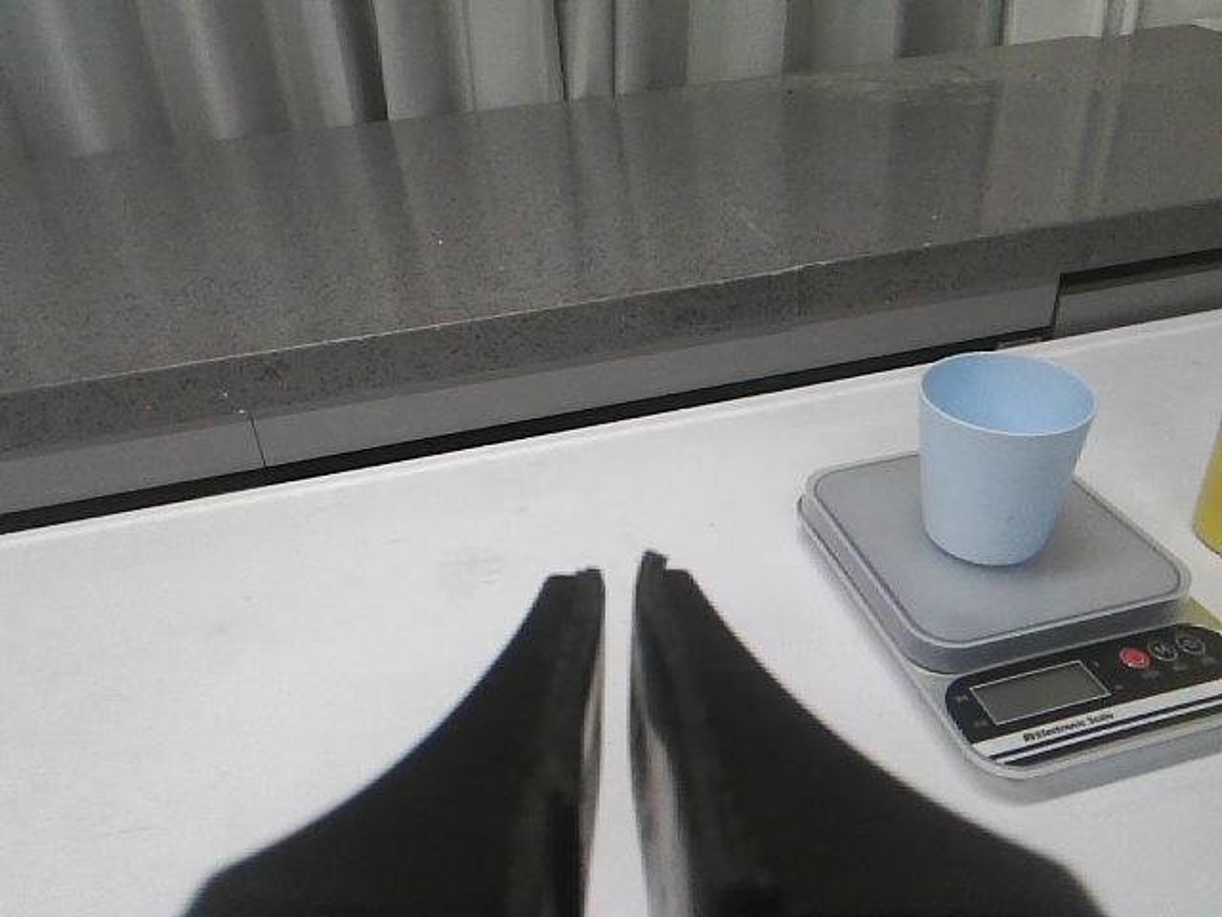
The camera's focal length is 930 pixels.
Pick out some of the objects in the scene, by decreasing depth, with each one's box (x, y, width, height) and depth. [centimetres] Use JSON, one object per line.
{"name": "digital kitchen scale", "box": [798, 455, 424, 324], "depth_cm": 42.7}
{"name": "light blue cup", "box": [920, 352, 176, 213], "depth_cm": 40.0}

